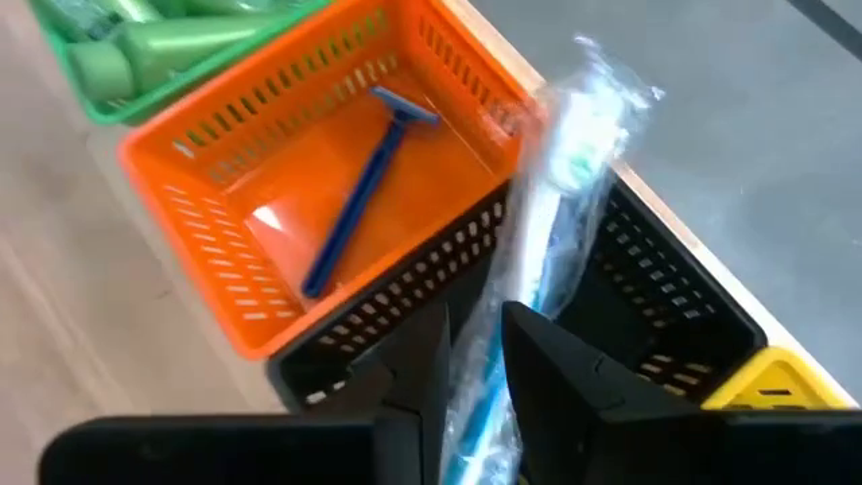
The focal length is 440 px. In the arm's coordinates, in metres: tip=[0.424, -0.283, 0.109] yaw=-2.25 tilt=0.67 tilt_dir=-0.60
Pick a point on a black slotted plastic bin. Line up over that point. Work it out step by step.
Black slotted plastic bin: at (633, 303)
Where the gripper would land: (477, 334)
Offset right in the image ≈ 0.076 m
Offset up in the image ≈ 0.019 m
Image right, in the arm's axes = (cos(yaw), sin(yaw)) = (cos(-2.25), sin(-2.25)) = (-0.628, -0.778)
Image up, in the arm's axes = (-sin(yaw), cos(yaw)) = (0.778, -0.628)
Move = offset right × image right + offset up × image up = 0.076 × (-0.628, -0.778) + 0.019 × (0.778, -0.628) = (-0.033, -0.071) m
Target = tip + move = (0.424, -0.283) + (-0.033, -0.071) = (0.391, -0.354) m
Length of the move = √((-0.033)² + (-0.071)²) = 0.078 m
Lined up before moving (within 0.02 m)? 0.078 ≥ 0.02, so no
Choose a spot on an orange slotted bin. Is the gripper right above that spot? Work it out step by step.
Orange slotted bin: at (257, 177)
Where the gripper would land: (477, 334)
Offset right in the image ≈ -0.116 m
Offset up in the image ≈ 0.088 m
Image right, in the arm's axes = (cos(yaw), sin(yaw)) = (cos(-2.25), sin(-2.25)) = (-0.628, -0.778)
Image up, in the arm's axes = (-sin(yaw), cos(yaw)) = (0.778, -0.628)
Move = offset right × image right + offset up × image up = -0.116 × (-0.628, -0.778) + 0.088 × (0.778, -0.628) = (0.141, 0.035) m
Target = tip + move = (0.424, -0.283) + (0.141, 0.035) = (0.565, -0.248) m
Length of the move = √(0.141² + 0.035²) = 0.145 m
Lined up (within 0.02 m)? 0.145 ≥ 0.02, so no
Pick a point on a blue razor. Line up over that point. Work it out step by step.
Blue razor: at (357, 196)
Where the gripper would land: (477, 334)
Offset right in the image ≈ -0.059 m
Offset up in the image ≈ 0.075 m
Image right, in the arm's axes = (cos(yaw), sin(yaw)) = (cos(-2.25), sin(-2.25)) = (-0.628, -0.778)
Image up, in the arm's axes = (-sin(yaw), cos(yaw)) = (0.778, -0.628)
Move = offset right × image right + offset up × image up = -0.059 × (-0.628, -0.778) + 0.075 × (0.778, -0.628) = (0.095, -0.001) m
Target = tip + move = (0.424, -0.283) + (0.095, -0.001) = (0.519, -0.284) m
Length of the move = √(0.095² + (-0.001)²) = 0.095 m
Lined up before moving (within 0.02 m)? 0.095 ≥ 0.02, so no
